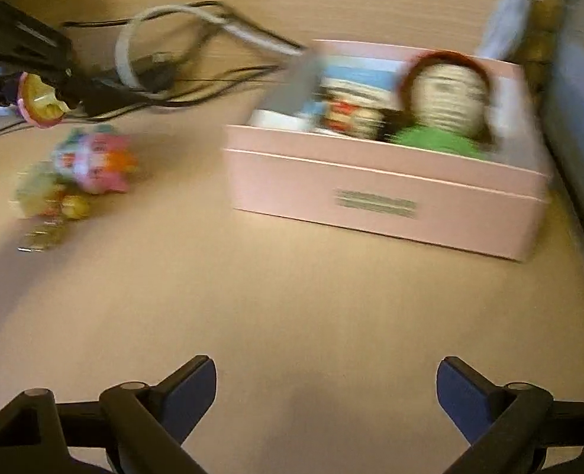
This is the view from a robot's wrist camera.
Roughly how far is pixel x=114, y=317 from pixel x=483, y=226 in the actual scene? 8.9 in
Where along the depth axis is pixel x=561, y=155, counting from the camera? 11.6 in
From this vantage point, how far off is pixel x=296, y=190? 11.0 in
